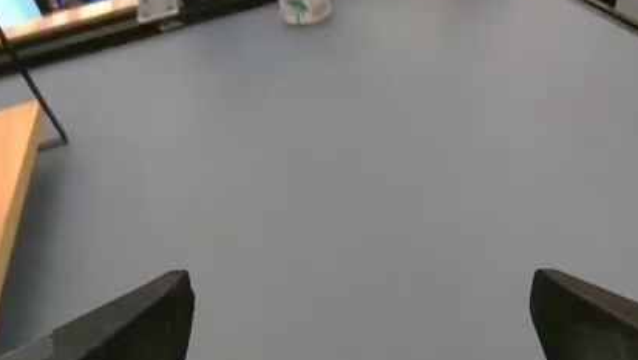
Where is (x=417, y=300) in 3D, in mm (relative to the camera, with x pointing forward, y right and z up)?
(296, 59, -72)

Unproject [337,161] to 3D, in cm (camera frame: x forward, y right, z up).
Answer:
(42.0, 1.5, 1.5)

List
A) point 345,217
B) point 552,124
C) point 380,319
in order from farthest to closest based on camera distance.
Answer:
point 552,124, point 345,217, point 380,319

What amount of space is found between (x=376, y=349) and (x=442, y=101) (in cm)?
27.4

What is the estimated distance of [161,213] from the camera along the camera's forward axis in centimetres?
39.7

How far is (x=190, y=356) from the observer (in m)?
0.29

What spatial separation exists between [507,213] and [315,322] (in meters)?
0.15

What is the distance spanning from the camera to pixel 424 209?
360 mm

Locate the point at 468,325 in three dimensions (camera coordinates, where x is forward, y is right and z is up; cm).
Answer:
(27.7, 8.4, -8.2)

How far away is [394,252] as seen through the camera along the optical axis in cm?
33.1

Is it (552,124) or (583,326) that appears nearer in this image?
(583,326)

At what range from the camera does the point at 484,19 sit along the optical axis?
24.07 inches

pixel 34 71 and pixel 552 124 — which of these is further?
pixel 34 71

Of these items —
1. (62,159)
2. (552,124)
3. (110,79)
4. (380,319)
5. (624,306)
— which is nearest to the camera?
(624,306)

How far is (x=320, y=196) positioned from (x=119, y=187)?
0.592 feet

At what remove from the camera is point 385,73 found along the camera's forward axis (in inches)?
20.84

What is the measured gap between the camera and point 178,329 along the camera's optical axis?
96 millimetres

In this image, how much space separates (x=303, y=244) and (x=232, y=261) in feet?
0.17

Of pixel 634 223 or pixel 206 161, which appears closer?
pixel 634 223

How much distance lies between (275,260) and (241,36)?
40.8cm

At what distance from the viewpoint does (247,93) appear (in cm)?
53.5

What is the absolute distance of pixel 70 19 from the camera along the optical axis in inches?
28.18

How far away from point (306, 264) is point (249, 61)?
338 millimetres
